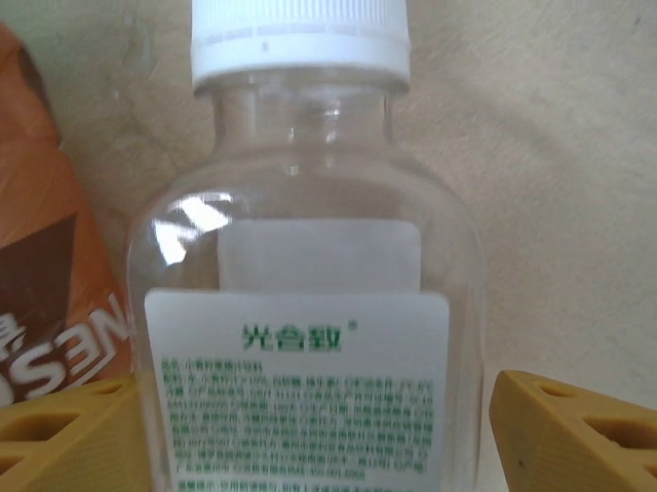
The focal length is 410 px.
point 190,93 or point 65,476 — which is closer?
point 65,476

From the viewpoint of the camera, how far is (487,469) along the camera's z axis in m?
0.116

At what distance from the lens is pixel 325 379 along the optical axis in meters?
0.067

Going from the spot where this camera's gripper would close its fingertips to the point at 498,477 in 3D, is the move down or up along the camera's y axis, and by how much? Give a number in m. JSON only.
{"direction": "down", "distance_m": 0.034}

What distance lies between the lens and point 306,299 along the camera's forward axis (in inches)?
2.56

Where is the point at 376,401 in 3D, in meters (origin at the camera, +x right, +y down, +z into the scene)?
(0.008, 0.026, 0.067)

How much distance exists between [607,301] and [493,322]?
2.8 cm

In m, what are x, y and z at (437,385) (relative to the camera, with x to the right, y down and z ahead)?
(0.018, 0.024, 0.066)

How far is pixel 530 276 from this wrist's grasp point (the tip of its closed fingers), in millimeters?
58

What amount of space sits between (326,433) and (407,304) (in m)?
0.027

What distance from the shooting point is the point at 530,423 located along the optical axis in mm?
77

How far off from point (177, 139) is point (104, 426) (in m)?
0.070

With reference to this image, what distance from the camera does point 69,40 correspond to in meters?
0.105

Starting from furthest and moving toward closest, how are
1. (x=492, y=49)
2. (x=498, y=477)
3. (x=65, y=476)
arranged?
(x=498, y=477) → (x=492, y=49) → (x=65, y=476)

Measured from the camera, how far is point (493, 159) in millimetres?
98

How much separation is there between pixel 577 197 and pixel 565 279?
0.068 ft

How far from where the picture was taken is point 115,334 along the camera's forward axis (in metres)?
0.091

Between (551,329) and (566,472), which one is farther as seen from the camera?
(551,329)

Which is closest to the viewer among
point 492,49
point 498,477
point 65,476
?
point 65,476

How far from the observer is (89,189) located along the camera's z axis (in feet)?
0.371

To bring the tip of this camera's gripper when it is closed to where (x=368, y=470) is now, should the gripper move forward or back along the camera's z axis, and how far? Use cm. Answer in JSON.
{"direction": "back", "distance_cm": 2.3}

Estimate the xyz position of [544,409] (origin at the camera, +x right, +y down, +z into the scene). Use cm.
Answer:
(3.9, 3.0, 7.2)

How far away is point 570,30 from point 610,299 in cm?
6.6

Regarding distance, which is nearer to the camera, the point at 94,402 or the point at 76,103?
the point at 94,402

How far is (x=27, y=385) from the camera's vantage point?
0.243ft

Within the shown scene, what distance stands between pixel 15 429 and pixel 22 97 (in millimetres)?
64

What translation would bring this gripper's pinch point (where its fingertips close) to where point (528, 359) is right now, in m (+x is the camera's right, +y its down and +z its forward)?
(0.053, -0.003, 0.014)
